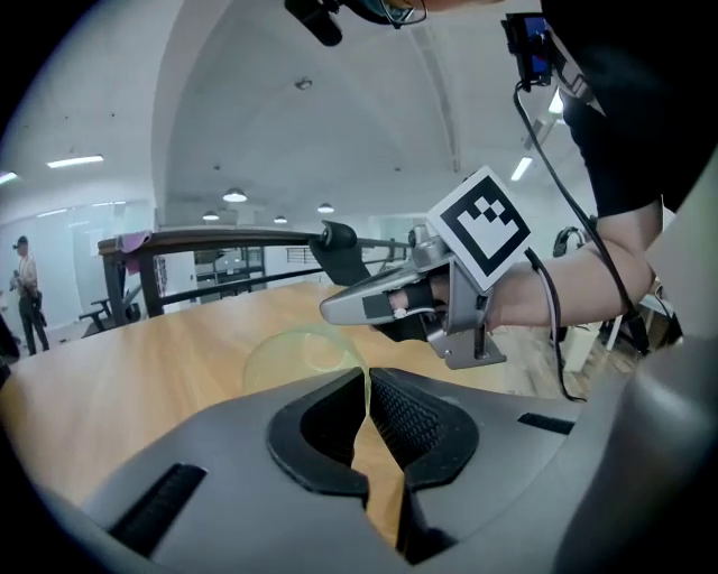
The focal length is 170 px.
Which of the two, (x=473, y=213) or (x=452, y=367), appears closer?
(x=473, y=213)

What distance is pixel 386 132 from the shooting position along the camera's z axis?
9.144ft

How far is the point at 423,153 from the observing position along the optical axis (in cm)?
348.1

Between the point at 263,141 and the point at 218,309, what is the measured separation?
3.93m

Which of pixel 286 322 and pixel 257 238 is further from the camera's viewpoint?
pixel 257 238

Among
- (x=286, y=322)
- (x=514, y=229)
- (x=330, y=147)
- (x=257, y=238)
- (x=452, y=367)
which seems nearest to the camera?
(x=514, y=229)

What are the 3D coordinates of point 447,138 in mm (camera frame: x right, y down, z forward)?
(1789, -3144, 2696)

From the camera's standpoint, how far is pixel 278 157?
3115 mm

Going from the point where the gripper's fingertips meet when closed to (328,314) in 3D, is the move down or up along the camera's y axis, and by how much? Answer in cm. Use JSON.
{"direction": "up", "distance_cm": 2.6}

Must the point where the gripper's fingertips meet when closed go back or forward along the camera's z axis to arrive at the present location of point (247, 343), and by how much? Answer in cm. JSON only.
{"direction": "forward", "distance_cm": 17.2}

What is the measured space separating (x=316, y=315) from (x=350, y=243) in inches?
31.17

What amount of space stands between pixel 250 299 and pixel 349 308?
21.41 inches

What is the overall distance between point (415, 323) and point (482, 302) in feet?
0.23

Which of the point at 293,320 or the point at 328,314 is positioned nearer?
the point at 328,314

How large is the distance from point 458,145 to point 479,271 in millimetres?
4732

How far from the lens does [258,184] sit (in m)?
3.95

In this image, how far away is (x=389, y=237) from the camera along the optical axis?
6.08 meters

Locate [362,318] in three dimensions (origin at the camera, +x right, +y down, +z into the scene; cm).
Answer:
(0.0, 2.8, 14.1)

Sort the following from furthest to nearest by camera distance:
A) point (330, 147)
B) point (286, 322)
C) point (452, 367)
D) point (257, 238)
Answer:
point (330, 147) → point (257, 238) → point (286, 322) → point (452, 367)

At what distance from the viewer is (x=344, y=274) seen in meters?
0.97

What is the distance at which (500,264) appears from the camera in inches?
3.64

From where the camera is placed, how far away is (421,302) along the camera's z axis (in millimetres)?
127

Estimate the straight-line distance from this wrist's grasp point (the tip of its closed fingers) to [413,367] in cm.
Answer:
17.0

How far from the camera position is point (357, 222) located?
6.05 meters

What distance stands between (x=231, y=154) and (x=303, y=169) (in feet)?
5.95

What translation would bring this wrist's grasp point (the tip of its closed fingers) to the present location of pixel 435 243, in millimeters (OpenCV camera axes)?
(47, -85, 10)

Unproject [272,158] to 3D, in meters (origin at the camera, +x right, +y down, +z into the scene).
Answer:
(-2.091, -2.938, 3.079)
